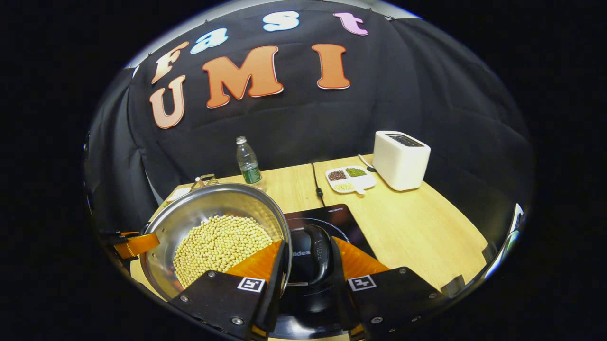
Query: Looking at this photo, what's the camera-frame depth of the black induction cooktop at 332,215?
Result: 31.8 cm
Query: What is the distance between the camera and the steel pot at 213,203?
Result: 26.1 cm
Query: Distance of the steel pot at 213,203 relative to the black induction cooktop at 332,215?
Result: 25.3 cm
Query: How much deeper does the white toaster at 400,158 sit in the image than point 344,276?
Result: 27.7 cm
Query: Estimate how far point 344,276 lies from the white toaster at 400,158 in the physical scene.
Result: 38.4 cm
